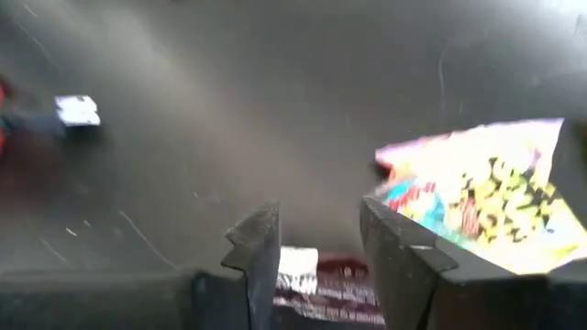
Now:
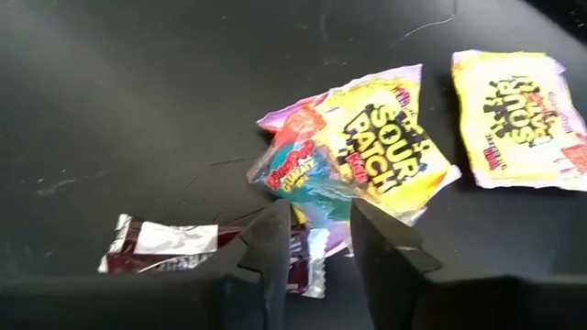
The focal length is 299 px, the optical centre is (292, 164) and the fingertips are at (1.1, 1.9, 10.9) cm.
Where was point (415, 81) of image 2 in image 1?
[552, 135]
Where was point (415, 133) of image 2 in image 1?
[544, 192]
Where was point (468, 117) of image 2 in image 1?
out of view
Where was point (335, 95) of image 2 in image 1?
[457, 139]
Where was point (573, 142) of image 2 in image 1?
out of view
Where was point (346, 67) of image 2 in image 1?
[463, 114]
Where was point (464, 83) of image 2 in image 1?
out of view
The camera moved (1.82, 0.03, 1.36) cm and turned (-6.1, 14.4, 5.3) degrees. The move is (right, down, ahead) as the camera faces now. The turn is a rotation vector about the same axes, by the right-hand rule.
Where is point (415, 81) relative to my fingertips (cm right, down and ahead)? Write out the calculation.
In image 1: (552, 135)
Lens distortion: small, but there's too little parallax to triangulate reliably
Depth by eye: about 14.4 cm
Right of the camera = (x - centre x) * depth / focal length = (415 - 292) * 14.4 / 299 = 5.9 cm
Down from the camera = (y - centre y) * depth / focal length = (81 - 164) * 14.4 / 299 = -4.0 cm
Offset = (right, down, depth) - fingertips = (5.9, -4.0, 14.4) - (1.1, 1.9, 10.9) = (4.8, -5.9, 3.5) cm
Between the fingers? no
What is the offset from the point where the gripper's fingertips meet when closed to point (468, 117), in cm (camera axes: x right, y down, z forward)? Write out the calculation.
In image 1: out of view, so can't triangulate
Depth by eye: about 15.5 cm
Right of the camera = (x - centre x) * depth / focal length = (468 - 292) * 15.5 / 299 = 9.1 cm
Down from the camera = (y - centre y) * depth / focal length = (117 - 164) * 15.5 / 299 = -2.4 cm
Offset = (right, down, depth) - fingertips = (9.1, -2.4, 15.5) - (1.1, 1.9, 10.9) = (8.0, -4.3, 4.6) cm
Between the fingers? no
